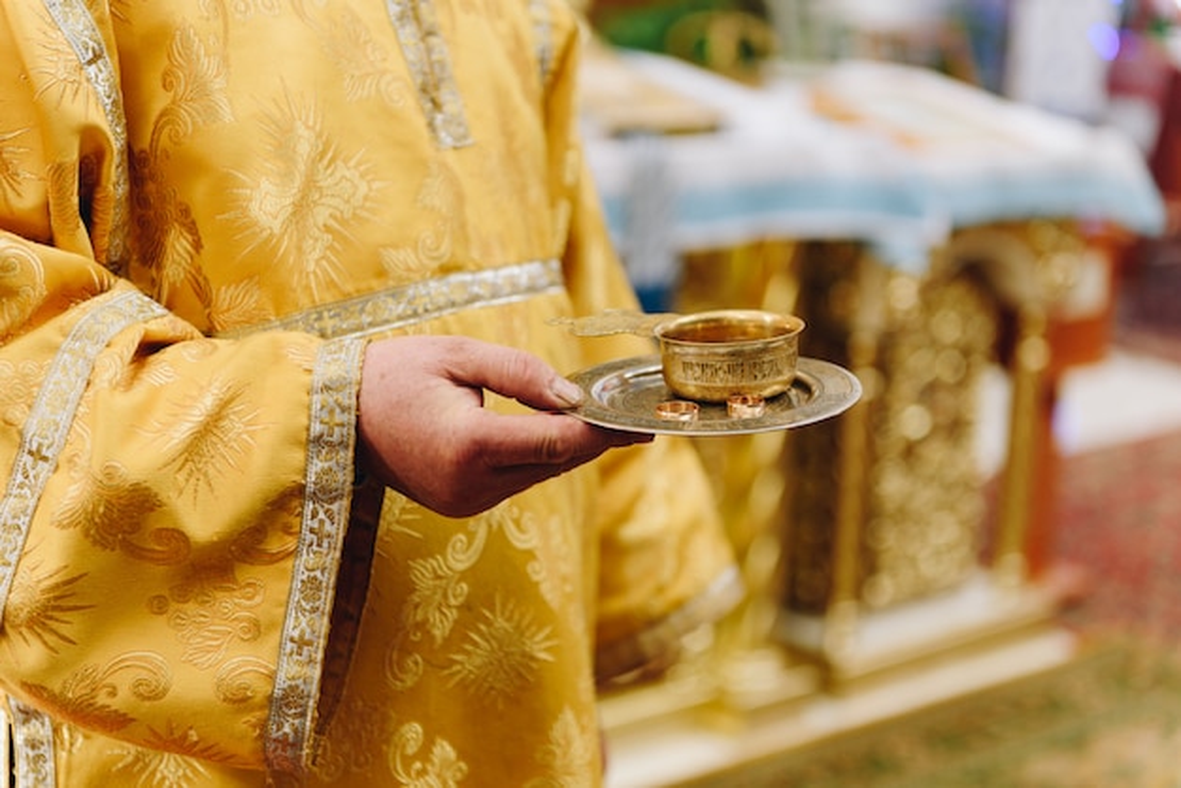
I need the actual distance from the surface at (274, 347) to the brass tray at (646, 391), not the on-screen one. Give it in m. Roughly is fine. Number only.
0.2
what is distance of the brass tray at (646, 391) to the camera
Give it in m. Roughly is fine. Number only.
1.3
i need the depth for the surface at (391, 66)
Give it in m. Roughly is fine. Number only.
1.5
